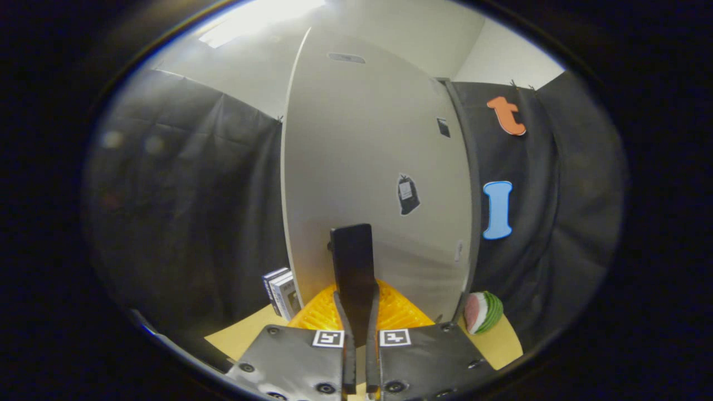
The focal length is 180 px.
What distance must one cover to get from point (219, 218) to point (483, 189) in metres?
1.224

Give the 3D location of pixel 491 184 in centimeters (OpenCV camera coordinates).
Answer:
(57.5, -11.8, 65.8)

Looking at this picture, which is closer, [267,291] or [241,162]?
[267,291]

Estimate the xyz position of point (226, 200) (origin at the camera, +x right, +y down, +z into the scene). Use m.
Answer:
(-0.657, -0.043, 0.717)

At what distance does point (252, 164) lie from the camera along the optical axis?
0.860 metres

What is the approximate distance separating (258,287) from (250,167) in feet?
2.472

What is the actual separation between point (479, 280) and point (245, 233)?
124.7cm

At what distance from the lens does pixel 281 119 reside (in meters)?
1.074

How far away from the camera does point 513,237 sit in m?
0.636

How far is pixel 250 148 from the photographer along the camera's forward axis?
2.755 feet

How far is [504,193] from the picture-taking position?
63.4 centimetres

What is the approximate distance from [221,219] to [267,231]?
11.69 inches

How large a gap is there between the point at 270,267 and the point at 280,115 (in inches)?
47.44

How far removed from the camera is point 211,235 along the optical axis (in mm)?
624

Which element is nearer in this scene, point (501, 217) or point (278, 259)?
point (501, 217)

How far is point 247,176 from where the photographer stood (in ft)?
2.744

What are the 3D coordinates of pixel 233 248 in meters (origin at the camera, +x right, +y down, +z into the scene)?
(-0.634, 0.230, 0.726)

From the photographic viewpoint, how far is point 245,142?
79.9 centimetres

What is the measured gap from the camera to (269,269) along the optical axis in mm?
884

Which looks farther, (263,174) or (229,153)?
(263,174)

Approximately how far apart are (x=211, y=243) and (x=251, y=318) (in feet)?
1.455
